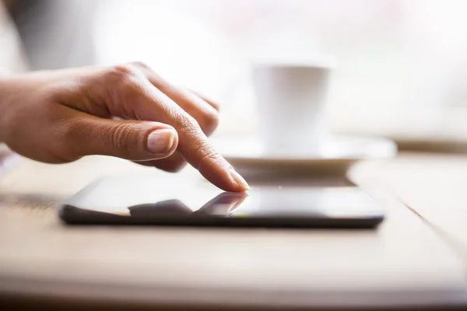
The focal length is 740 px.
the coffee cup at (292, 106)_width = 3.0 in
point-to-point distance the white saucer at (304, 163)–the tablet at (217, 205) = 4.5 in
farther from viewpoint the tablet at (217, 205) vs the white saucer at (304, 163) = the white saucer
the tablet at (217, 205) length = 7.5 in
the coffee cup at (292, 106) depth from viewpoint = 24.2 in
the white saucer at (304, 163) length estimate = 5.0 in
